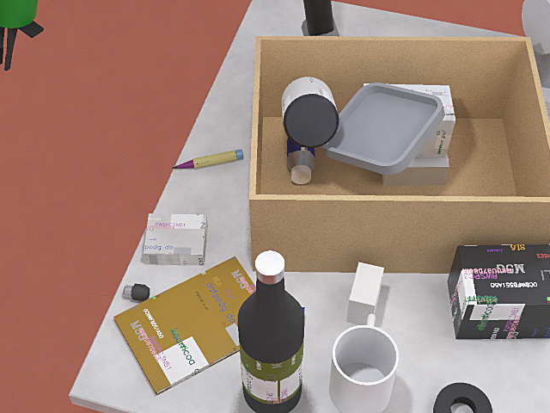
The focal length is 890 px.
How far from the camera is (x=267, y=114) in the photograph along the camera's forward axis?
4.669 ft

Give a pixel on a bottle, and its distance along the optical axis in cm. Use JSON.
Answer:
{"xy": [271, 341], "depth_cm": 97.1}

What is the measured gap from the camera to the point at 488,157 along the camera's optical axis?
4.512 ft

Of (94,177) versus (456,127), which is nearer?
(456,127)

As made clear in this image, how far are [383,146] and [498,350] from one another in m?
0.311

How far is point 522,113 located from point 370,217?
1.062 ft

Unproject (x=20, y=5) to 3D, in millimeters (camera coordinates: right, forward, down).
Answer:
(-340, 1179, -268)

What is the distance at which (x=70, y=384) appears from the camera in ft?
6.836

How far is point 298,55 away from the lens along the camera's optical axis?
1318 millimetres

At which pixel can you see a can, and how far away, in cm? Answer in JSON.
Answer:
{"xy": [309, 113], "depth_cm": 116.4}

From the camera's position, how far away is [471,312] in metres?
1.132

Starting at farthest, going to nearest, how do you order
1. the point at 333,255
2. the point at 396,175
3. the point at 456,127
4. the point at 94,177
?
the point at 94,177, the point at 456,127, the point at 396,175, the point at 333,255

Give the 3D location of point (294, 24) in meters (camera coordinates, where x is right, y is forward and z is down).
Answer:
(0.034, 1.562, -0.321)

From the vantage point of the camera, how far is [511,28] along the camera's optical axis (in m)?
2.801

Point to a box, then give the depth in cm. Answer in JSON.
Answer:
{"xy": [175, 239], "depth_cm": 125.4}

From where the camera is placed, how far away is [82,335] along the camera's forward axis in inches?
85.08

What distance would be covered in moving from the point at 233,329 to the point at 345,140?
11.85 inches

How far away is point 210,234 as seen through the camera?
1295 mm

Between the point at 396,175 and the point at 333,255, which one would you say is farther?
the point at 396,175

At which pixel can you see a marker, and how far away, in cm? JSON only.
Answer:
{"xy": [212, 160], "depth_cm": 136.0}

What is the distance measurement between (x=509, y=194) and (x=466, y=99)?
16.9 centimetres
